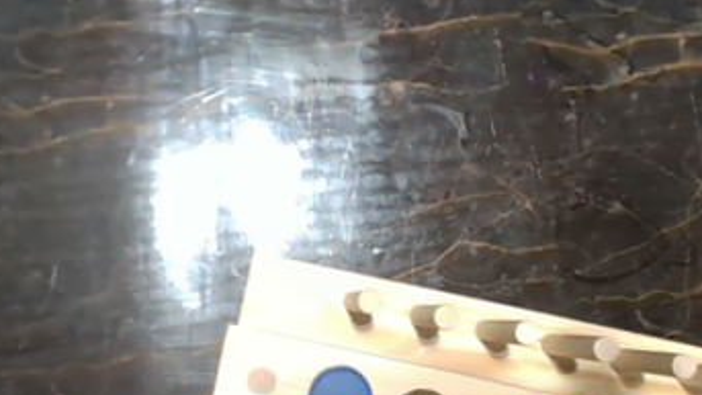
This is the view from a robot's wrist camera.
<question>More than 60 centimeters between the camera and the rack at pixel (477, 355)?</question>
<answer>no</answer>
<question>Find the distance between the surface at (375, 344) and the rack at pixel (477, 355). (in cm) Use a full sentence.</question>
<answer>The 3D distance between the surface at (375, 344) and the rack at pixel (477, 355) comes to 4.4 centimeters.</answer>
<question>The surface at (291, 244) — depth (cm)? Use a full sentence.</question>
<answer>The surface at (291, 244) lies at roughly 40.6 centimeters from the camera.</answer>
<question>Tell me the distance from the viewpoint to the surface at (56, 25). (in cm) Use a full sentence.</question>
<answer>The estimated depth of the surface at (56, 25) from the camera is 40.9 centimeters.</answer>
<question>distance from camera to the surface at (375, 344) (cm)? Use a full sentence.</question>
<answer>The distance between the camera and the surface at (375, 344) comes out to 39.4 centimeters.</answer>
